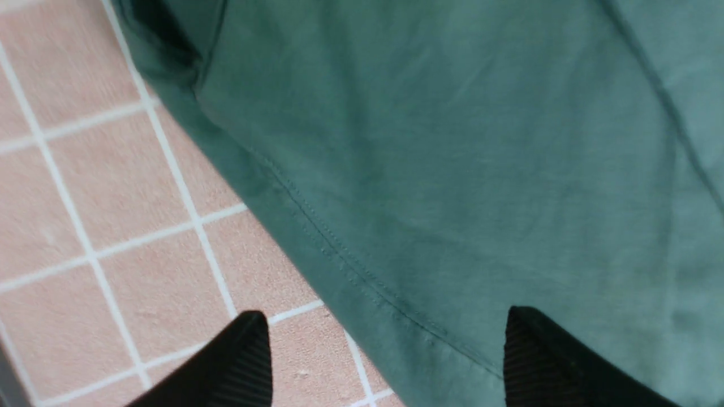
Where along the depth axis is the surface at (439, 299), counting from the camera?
about 21.7 centimetres

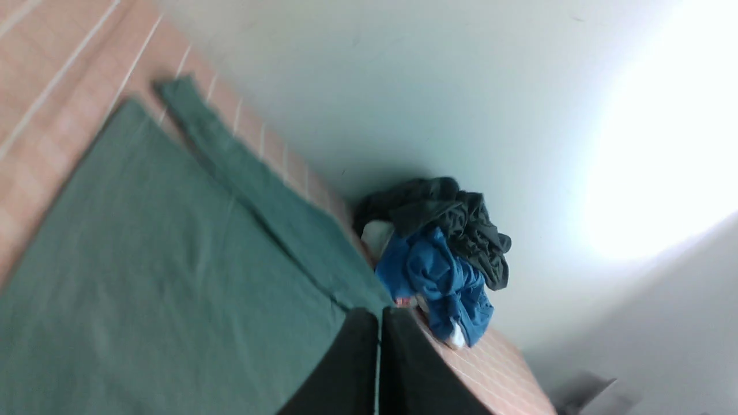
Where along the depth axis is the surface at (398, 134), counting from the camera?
about 84.9 centimetres

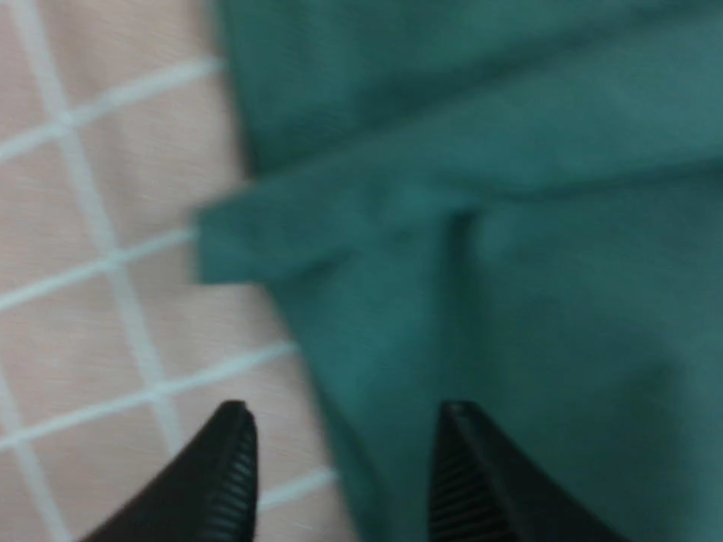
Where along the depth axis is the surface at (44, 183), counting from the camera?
about 17.5 centimetres

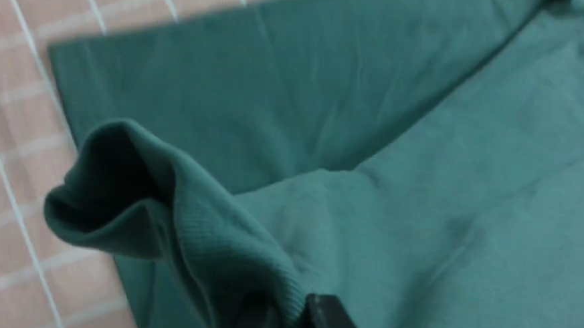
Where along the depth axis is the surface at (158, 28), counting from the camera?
about 41.4 centimetres

